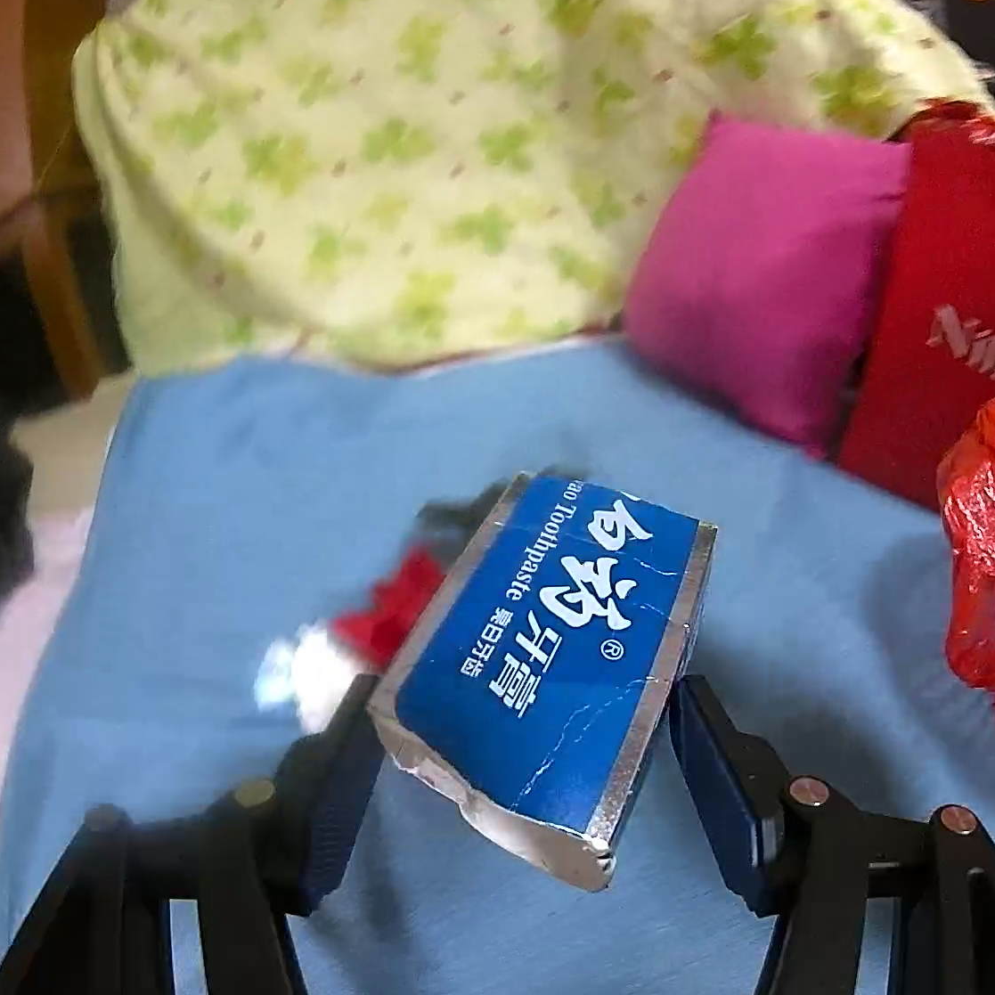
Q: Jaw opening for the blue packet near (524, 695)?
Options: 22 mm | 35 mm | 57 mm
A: 57 mm
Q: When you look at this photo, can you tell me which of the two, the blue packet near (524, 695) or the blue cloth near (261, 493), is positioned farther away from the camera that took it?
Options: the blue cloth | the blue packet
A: the blue cloth
